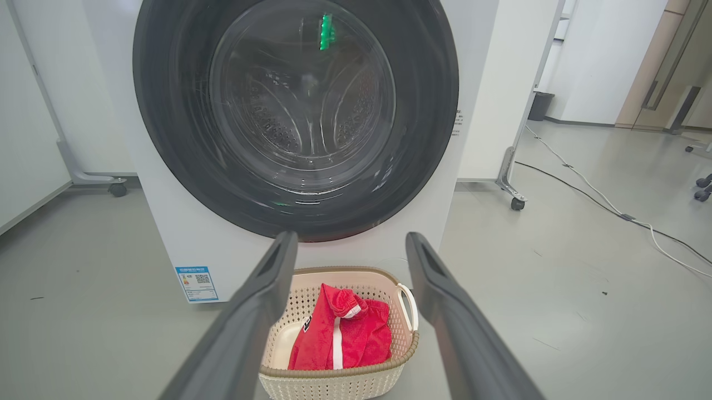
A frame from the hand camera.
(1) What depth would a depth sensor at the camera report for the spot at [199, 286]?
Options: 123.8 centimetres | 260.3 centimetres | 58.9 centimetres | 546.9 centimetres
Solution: 58.9 centimetres
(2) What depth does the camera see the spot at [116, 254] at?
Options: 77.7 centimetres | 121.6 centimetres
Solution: 77.7 centimetres
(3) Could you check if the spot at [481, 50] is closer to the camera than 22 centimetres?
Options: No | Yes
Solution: No
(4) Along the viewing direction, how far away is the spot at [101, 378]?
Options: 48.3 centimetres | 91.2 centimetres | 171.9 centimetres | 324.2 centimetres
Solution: 48.3 centimetres
